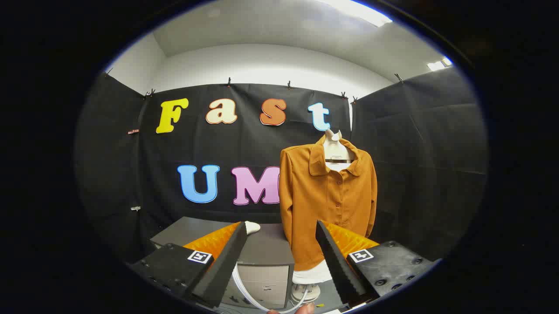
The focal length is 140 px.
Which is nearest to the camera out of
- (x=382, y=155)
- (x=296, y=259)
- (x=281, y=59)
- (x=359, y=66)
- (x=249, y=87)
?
(x=296, y=259)

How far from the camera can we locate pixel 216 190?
2.963ft

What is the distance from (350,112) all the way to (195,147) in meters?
1.46

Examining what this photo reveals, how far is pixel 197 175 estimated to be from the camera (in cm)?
86.5

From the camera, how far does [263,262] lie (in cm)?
32.7

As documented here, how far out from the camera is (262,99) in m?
1.00

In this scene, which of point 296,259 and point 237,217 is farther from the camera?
point 237,217

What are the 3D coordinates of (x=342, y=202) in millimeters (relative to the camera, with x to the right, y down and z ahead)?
(228, 170, 488)

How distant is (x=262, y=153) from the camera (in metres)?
1.00

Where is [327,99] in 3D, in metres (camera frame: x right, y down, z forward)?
(0.433, -0.685, 1.177)

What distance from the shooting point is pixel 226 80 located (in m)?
0.94

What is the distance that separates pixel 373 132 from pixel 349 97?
598mm

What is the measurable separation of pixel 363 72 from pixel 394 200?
77.75 inches

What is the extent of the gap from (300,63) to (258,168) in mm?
1298

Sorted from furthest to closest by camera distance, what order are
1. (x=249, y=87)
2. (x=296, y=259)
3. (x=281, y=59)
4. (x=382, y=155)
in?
(x=281, y=59), (x=249, y=87), (x=382, y=155), (x=296, y=259)

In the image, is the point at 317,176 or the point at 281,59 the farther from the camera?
the point at 281,59

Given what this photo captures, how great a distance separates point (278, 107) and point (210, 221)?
3.278ft

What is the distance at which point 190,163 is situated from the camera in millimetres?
851

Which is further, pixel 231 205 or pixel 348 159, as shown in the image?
pixel 231 205

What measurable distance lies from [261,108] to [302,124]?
357mm

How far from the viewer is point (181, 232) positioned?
1.378 feet

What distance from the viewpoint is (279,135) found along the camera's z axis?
1.04m

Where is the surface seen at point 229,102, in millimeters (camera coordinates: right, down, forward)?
(-392, -522, 930)
